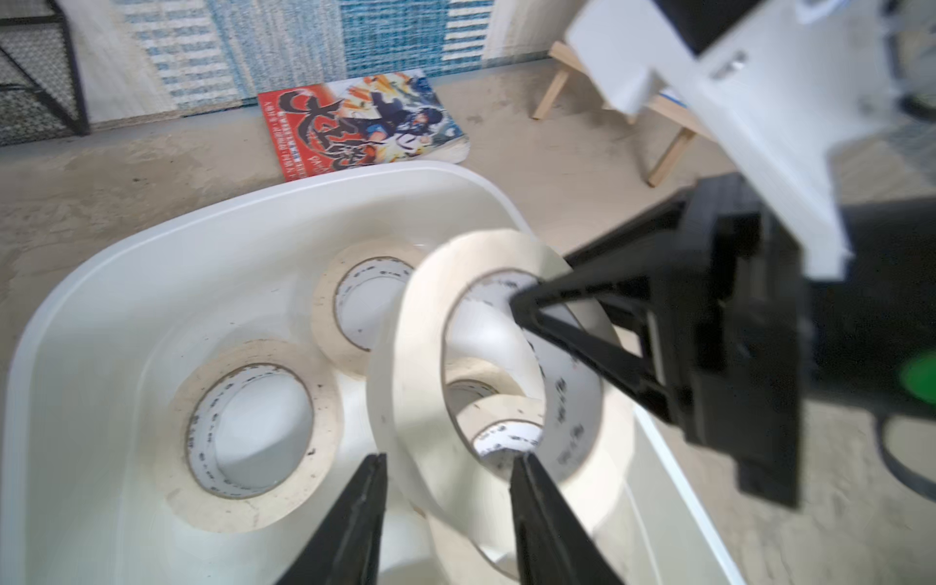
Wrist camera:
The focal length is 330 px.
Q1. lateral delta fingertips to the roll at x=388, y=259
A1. left: 5.7 cm

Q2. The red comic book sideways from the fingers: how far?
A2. left: 10.3 cm

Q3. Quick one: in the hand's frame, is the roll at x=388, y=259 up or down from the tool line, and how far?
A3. down: 2.2 cm

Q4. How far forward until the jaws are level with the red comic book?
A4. 34.3 cm

